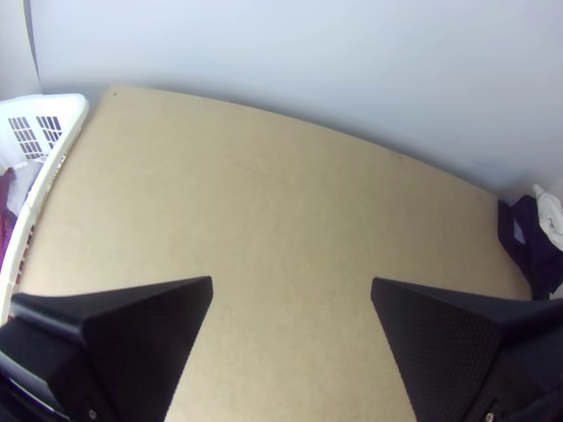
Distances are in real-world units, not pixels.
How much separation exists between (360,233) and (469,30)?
485 mm

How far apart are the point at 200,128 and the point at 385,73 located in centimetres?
39.8

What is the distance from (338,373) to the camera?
300 mm

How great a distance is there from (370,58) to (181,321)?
0.569 meters

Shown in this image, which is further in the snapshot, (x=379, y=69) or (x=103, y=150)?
(x=379, y=69)

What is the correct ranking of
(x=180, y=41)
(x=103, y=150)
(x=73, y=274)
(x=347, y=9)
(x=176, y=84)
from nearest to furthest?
1. (x=73, y=274)
2. (x=103, y=150)
3. (x=347, y=9)
4. (x=180, y=41)
5. (x=176, y=84)

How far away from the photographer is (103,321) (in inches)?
1.75

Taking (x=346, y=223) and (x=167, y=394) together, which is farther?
(x=346, y=223)

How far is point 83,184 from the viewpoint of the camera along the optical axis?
313 millimetres

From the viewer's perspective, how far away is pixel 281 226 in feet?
1.244

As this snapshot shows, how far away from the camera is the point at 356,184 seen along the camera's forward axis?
1.514 ft

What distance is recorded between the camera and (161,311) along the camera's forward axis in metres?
0.069

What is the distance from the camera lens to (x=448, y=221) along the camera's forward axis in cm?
50.2

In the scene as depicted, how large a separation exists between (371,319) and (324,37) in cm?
50.7

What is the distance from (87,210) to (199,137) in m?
0.208

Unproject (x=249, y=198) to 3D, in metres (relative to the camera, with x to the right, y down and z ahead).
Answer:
(-0.046, -0.017, 0.384)

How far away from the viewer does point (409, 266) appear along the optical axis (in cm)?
41.3

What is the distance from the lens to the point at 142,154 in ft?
1.198

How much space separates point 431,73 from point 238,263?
55.1 cm

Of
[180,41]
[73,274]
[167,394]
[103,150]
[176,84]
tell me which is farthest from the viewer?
[176,84]

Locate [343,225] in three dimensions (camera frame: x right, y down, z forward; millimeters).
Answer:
(96, 22, 411)

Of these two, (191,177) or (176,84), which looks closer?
(191,177)

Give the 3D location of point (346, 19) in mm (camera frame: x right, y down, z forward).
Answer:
(119, -364, 405)
